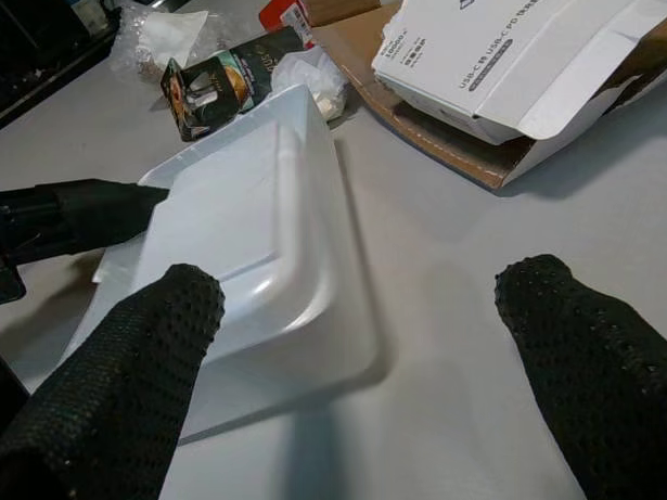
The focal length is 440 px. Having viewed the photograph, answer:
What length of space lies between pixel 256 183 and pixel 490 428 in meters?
0.101

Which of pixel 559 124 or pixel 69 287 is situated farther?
pixel 69 287

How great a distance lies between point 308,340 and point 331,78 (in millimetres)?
178

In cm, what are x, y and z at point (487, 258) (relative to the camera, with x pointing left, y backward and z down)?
(-5.2, -14.9, 0.3)

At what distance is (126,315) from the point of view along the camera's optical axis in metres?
0.074

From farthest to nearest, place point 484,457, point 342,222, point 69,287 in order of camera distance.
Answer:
1. point 69,287
2. point 342,222
3. point 484,457

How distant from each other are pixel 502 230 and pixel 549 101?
0.044 metres

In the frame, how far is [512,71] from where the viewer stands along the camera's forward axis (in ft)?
0.484

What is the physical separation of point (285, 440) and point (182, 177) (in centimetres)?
14.0

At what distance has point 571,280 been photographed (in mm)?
82

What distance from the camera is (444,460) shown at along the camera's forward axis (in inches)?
4.51

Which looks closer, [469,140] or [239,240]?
[239,240]

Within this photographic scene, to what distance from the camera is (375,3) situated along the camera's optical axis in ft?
0.920

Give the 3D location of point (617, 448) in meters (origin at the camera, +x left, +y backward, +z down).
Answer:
(-0.041, -0.064, 0.028)

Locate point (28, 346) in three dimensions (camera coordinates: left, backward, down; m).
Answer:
(0.168, -0.240, 0.053)

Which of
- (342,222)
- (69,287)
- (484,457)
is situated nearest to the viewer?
(484,457)

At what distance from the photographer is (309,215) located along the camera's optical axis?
13.8 centimetres

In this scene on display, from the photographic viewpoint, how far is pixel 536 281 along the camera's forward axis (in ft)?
0.282

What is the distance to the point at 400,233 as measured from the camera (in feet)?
0.581

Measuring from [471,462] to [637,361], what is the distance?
6.3 cm

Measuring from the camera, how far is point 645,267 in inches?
4.95

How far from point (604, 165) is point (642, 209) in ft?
0.078

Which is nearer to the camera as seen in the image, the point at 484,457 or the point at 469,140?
the point at 484,457
